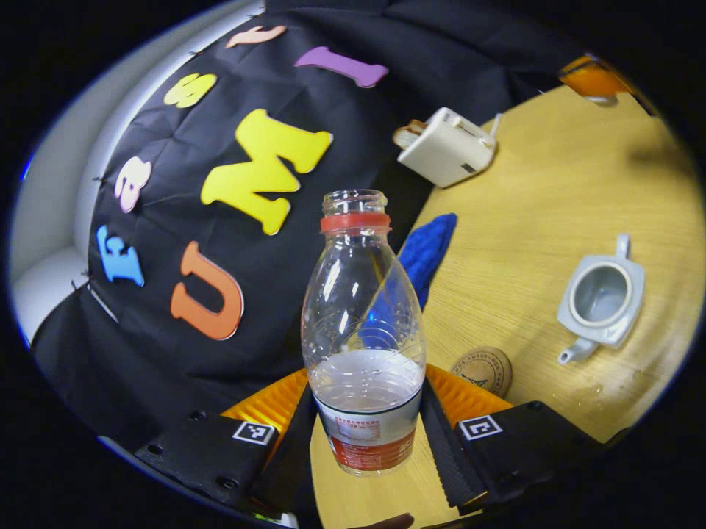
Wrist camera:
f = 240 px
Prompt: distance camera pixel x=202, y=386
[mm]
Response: That's 563mm.

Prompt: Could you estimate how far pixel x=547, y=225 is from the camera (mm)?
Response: About 211mm.

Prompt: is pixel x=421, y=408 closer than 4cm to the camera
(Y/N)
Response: N

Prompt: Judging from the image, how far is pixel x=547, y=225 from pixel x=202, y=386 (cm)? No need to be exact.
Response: Around 99cm.

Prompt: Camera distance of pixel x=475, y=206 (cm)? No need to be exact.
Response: About 40cm from the camera.

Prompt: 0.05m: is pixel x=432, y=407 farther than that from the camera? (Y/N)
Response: Y

